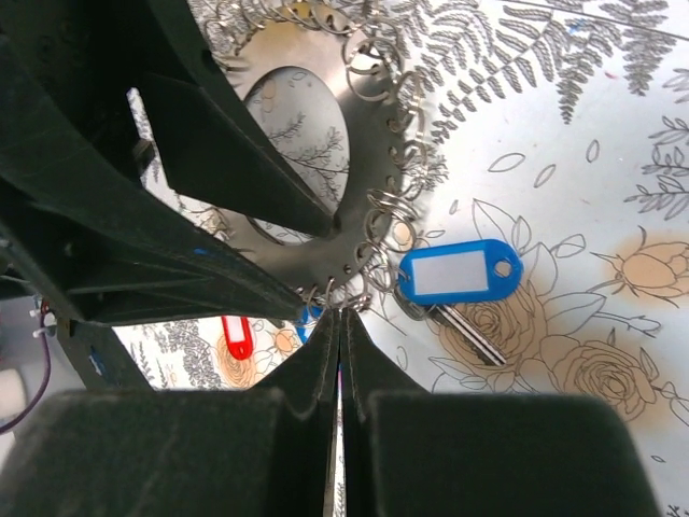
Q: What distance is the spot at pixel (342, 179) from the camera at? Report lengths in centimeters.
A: About 19.2 cm.
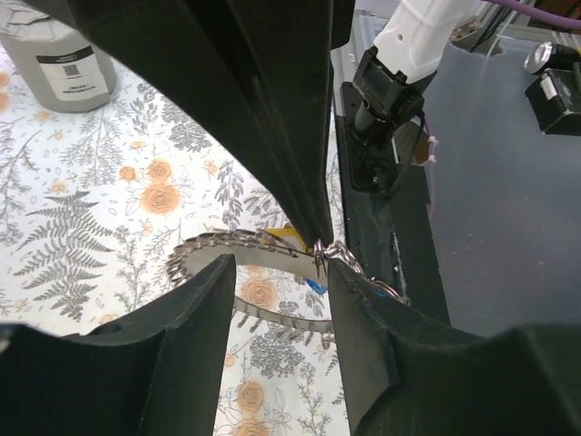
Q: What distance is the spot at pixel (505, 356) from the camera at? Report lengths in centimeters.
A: About 3.7 cm.
